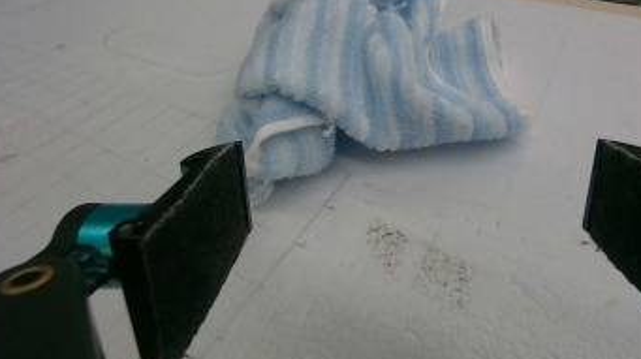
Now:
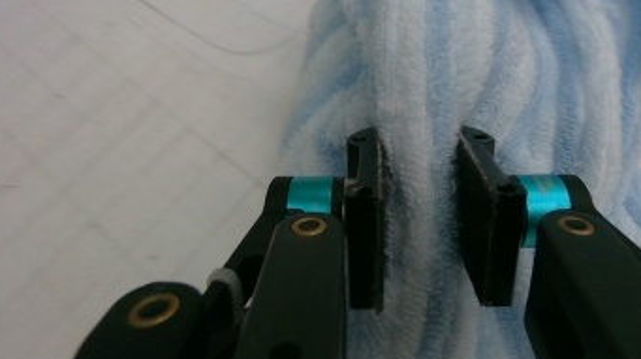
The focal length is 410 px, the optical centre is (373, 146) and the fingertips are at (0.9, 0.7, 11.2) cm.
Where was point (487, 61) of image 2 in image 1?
[344, 30]
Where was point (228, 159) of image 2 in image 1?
[197, 114]
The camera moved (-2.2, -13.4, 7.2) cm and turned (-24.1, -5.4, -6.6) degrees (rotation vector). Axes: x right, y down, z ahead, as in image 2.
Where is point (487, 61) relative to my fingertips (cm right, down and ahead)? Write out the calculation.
Match in image 1: (344, 30)
Lens distortion: small
Corrected for the turn = (344, 30) rotated by (24.1, 5.4, 6.6) degrees = (410, -197)
Shift in y = -197 - 61 = -258 px
Pixels from centre = -197 - 146 = -343 px
Depth = (focal length * move down - pixels from centre * move ahead) / shift = (410 * (-13.4) - (-343) * 7.2) / (-258) = (-5494 - (-2469.6)) / (-258) = -3024.4 / (-258) = 11.7 cm
Right of the camera = (x - centre x) * depth / focal length = (487 - 373) * 11.7 / 410 = 3.3 cm
Down from the camera = (y - centre y) * depth / focal length = (61 - 146) * 11.7 / 410 = -2.4 cm
From the fingertips = (right, down, depth) - fingertips = (3.3, -2.4, 11.7) - (0.9, 0.7, 11.2) = (2.4, -3.1, 0.5) cm
Between the fingers? no
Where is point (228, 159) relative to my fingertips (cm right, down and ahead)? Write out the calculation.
Match in image 1: (197, 114)
Lens distortion: small
Corrected for the turn = (197, 114) rotated by (24.1, 5.4, 6.6) degrees = (236, -93)
Shift in y = -93 - 159 = -252 px
Pixels from centre = -93 - 146 = -239 px
Depth = (focal length * move down - pixels from centre * move ahead) / shift = (410 * (-13.4) - (-239) * 7.2) / (-252) = (-5494 - (-1720.8)) / (-252) = -3773.2 / (-252) = 15.0 cm
Right of the camera = (x - centre x) * depth / focal length = (228 - 373) * 15.0 / 410 = -5.3 cm
Down from the camera = (y - centre y) * depth / focal length = (159 - 146) * 15.0 / 410 = 0.5 cm
From the fingertips = (right, down, depth) - fingertips = (-5.3, 0.5, 15.0) - (0.9, 0.7, 11.2) = (-6.2, -0.2, 3.8) cm
Between the fingers? no
